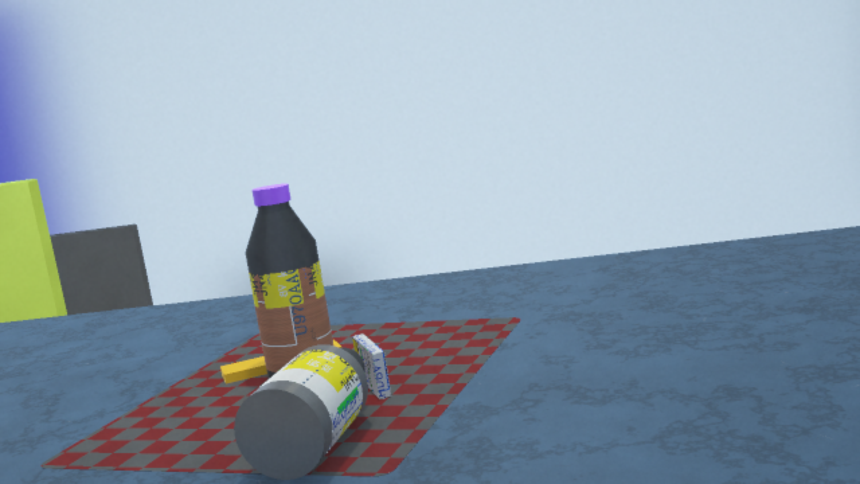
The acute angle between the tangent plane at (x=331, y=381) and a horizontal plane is 51°.
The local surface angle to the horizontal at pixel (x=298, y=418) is 90°.
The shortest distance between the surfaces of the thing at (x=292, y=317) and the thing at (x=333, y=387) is 0.058 meters.
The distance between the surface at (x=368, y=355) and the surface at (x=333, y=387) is 0.106 meters.
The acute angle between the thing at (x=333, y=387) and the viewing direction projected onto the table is 16°.
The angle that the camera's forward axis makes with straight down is 80°.
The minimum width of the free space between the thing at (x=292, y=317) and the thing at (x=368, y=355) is 0.026 meters.
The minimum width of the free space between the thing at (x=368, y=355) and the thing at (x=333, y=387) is 0.008 meters.
